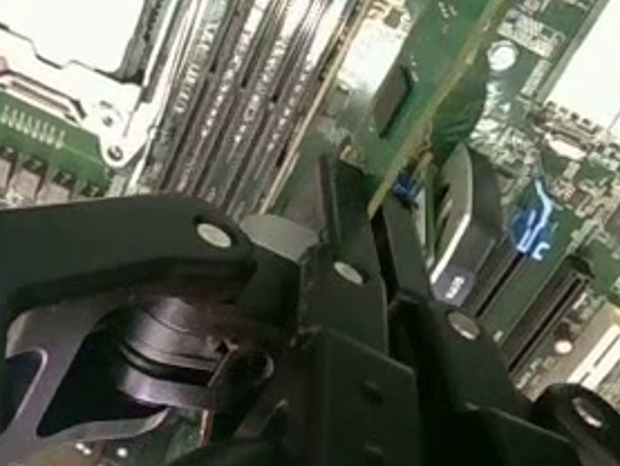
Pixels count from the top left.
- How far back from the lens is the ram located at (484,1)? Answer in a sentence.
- Its depth is about 9.9 inches.
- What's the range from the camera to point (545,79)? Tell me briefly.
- Looks like 10.3 inches.
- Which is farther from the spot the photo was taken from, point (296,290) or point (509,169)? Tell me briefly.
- Farther: point (509,169)
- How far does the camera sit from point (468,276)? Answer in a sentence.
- Point (468,276) sits about 8.5 inches away.
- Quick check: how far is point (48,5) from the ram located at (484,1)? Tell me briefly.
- Around 5.0 inches.
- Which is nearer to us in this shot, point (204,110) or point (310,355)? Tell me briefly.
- Should be point (310,355).
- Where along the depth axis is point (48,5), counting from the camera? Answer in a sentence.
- Point (48,5) sits about 10.2 inches away.
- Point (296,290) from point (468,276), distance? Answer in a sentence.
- The distance is about 3.9 inches.
